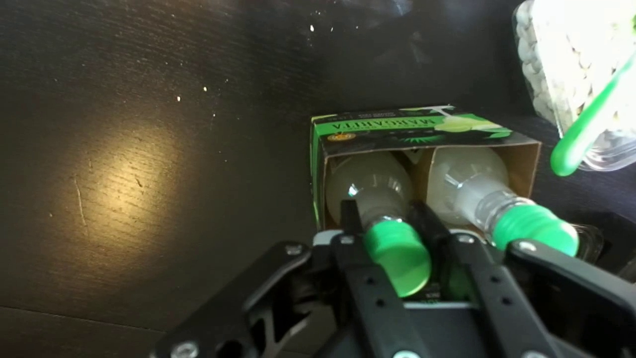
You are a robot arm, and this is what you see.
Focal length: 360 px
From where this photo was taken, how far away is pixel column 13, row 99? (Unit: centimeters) 25.8 cm
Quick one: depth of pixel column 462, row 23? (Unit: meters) 0.268 m
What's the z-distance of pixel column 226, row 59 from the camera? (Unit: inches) 10.3 in
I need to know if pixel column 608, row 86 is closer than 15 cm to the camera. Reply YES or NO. NO
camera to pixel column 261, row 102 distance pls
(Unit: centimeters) 27.5 cm
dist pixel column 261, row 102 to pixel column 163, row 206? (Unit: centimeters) 11.9 cm
